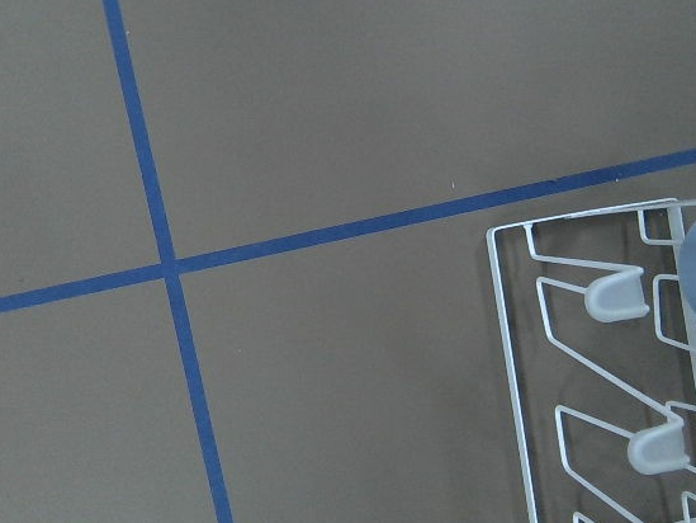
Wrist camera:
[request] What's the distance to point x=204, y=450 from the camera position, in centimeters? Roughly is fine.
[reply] 40
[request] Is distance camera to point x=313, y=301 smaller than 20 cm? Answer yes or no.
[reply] No
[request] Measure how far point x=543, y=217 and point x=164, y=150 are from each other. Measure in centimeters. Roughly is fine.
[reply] 26
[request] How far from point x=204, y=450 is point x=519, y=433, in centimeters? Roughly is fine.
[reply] 22
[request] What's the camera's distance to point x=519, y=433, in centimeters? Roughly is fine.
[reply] 41
